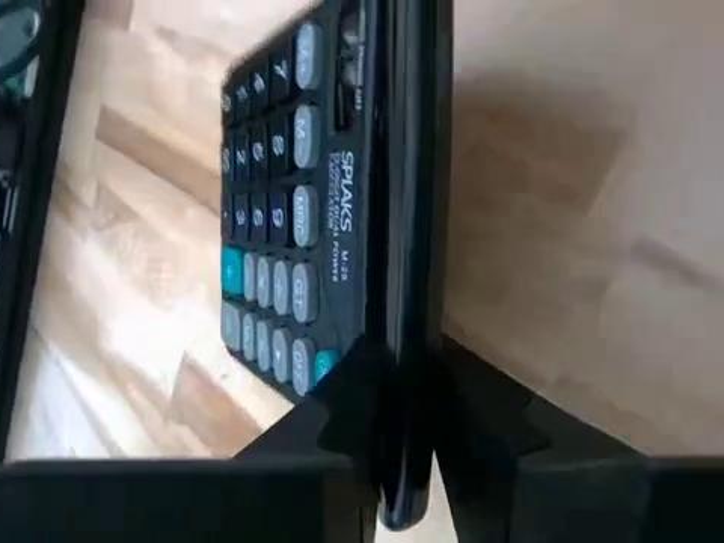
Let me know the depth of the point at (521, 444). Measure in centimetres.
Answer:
I'd say 6.1 centimetres.
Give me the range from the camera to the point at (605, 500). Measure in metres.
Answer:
Somewhere near 0.042 metres.
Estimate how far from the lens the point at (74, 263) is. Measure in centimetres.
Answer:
It's 35.0 centimetres away.
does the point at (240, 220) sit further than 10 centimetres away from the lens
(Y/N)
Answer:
Y
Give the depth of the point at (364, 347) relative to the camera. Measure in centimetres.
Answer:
It's about 9.6 centimetres away.
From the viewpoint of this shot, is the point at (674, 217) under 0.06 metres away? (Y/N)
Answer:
N
